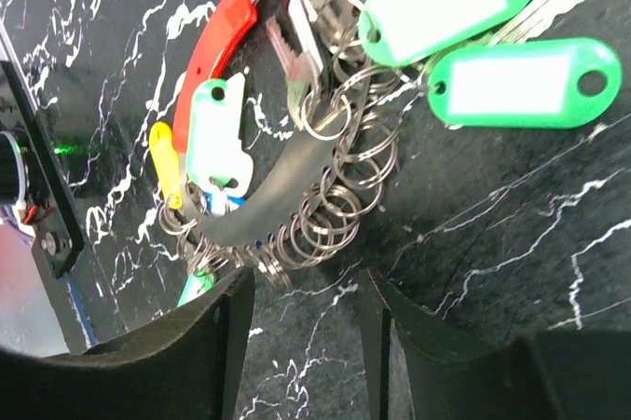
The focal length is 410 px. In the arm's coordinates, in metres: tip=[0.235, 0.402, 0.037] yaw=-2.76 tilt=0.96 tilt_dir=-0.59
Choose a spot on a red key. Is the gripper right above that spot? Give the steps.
Red key: at (215, 46)
Where the gripper would land: (333, 266)
Gap right in the picture: about -0.052 m
Gap up in the picture: about 0.092 m
Picture right, in the arm's axes = (cos(yaw), sin(yaw)) = (cos(-2.76), sin(-2.76)) = (-0.928, -0.372)
Picture up, in the arm's axes = (-sin(yaw), cos(yaw)) = (0.372, -0.928)
Move = gap right * picture right + gap up * picture up = -0.052 * (-0.928, -0.372) + 0.092 * (0.372, -0.928) = (0.082, -0.066) m
Target = tip + move = (0.235, 0.402) + (0.082, -0.066) = (0.317, 0.336) m
Distance to move = sqrt(0.082^2 + (-0.066)^2) = 0.105 m
Lined up (within 0.02 m)? 0.105 >= 0.02, so no
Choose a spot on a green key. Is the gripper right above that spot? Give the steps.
Green key: at (534, 84)
Where the gripper would land: (333, 266)
Gap right in the picture: about 0.073 m
Gap up in the picture: about 0.060 m
Picture right, in the arm's axes = (cos(yaw), sin(yaw)) = (cos(-2.76), sin(-2.76)) = (-0.928, -0.372)
Picture up, in the arm's axes = (-sin(yaw), cos(yaw)) = (0.372, -0.928)
Move = gap right * picture right + gap up * picture up = 0.073 * (-0.928, -0.372) + 0.060 * (0.372, -0.928) = (-0.045, -0.083) m
Target = tip + move = (0.235, 0.402) + (-0.045, -0.083) = (0.190, 0.319) m
Distance to move = sqrt((-0.045)^2 + (-0.083)^2) = 0.094 m
Lined up (within 0.02 m)? 0.094 >= 0.02, so no
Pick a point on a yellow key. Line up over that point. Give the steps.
Yellow key: at (160, 134)
Where the gripper would land: (333, 266)
Gap right in the picture: about -0.110 m
Gap up in the picture: about 0.059 m
Picture right, in the arm's axes = (cos(yaw), sin(yaw)) = (cos(-2.76), sin(-2.76)) = (-0.928, -0.372)
Picture up, in the arm's axes = (-sin(yaw), cos(yaw)) = (0.372, -0.928)
Move = gap right * picture right + gap up * picture up = -0.110 * (-0.928, -0.372) + 0.059 * (0.372, -0.928) = (0.124, -0.014) m
Target = tip + move = (0.235, 0.402) + (0.124, -0.014) = (0.359, 0.388) m
Distance to move = sqrt(0.124^2 + (-0.014)^2) = 0.125 m
Lined up to begin with (within 0.02 m)? 0.125 >= 0.02, so no
